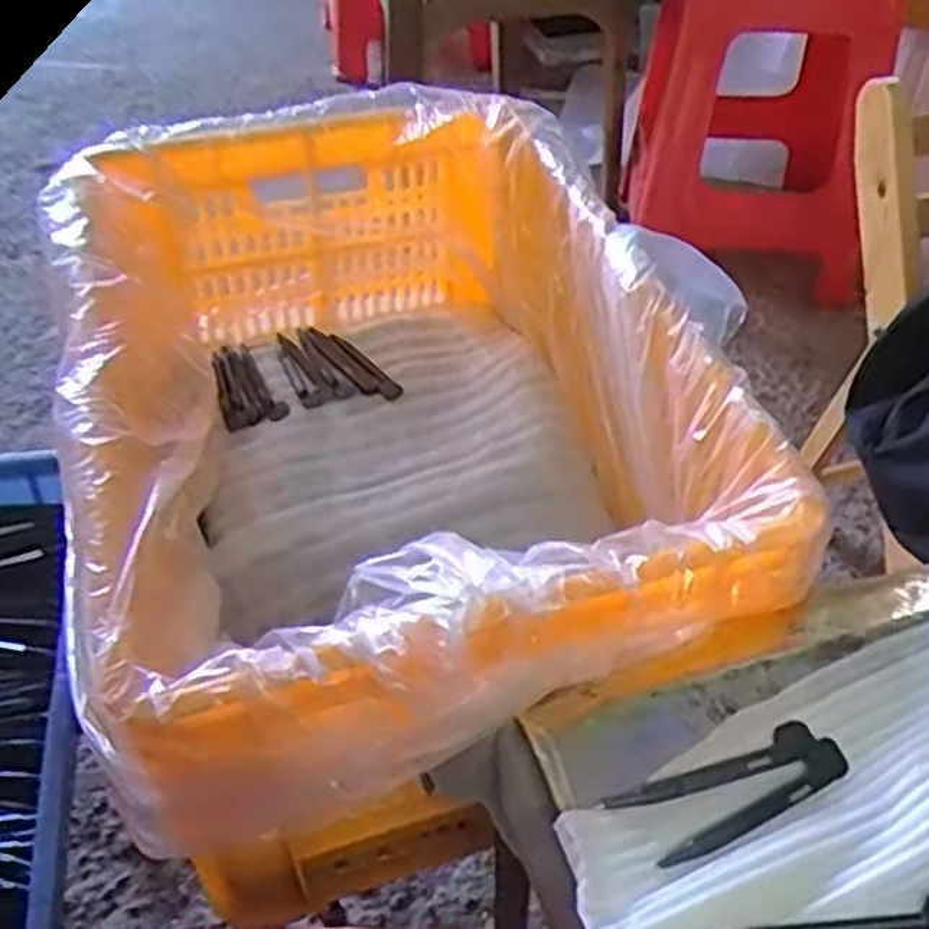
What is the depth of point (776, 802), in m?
0.403
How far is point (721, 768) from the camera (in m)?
0.414
